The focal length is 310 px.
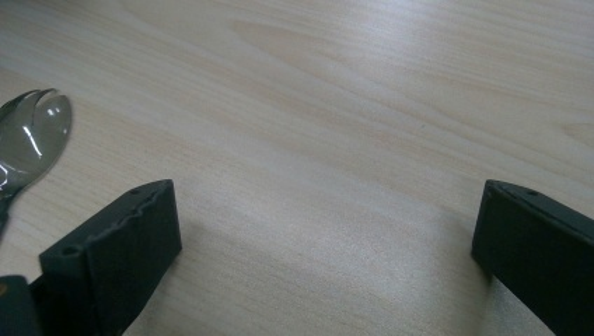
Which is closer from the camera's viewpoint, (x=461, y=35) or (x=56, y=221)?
(x=56, y=221)

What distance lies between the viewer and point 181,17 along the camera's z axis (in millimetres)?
149

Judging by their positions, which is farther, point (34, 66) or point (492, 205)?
point (34, 66)

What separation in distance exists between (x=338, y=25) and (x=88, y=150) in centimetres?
12.1

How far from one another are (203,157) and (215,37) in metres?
0.07

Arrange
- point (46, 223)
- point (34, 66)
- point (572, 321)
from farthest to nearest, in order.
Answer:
point (34, 66)
point (46, 223)
point (572, 321)

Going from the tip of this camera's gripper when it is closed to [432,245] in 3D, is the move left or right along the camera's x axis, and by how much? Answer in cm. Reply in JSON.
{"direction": "right", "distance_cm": 3.5}

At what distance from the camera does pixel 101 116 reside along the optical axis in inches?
4.82

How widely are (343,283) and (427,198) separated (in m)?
0.04

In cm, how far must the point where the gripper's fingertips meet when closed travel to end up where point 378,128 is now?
3.3

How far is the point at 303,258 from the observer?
97mm

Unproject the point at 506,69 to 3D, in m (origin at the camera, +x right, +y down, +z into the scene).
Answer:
(0.093, -0.044, 0.134)

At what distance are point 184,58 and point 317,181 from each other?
0.277 feet

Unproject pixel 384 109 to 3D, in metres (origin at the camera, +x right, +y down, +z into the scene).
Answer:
(0.036, -0.024, 0.124)

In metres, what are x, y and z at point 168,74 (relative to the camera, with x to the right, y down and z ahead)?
(-0.056, -0.041, 0.133)

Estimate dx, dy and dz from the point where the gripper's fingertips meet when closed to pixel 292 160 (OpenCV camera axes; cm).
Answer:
(-1.0, -0.9, 0.1)

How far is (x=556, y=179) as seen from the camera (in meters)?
0.11

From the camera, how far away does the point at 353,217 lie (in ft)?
0.34

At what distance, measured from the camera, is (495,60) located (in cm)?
13.7

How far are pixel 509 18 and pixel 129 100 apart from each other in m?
0.18

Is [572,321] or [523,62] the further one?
[523,62]

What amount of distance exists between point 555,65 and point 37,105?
224 millimetres

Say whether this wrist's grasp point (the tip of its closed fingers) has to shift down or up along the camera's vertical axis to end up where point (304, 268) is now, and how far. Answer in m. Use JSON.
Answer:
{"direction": "down", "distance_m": 0.025}

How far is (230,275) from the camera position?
0.10m

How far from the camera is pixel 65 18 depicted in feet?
0.49

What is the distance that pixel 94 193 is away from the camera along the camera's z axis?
10.7cm

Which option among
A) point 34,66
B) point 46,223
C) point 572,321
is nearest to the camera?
point 572,321
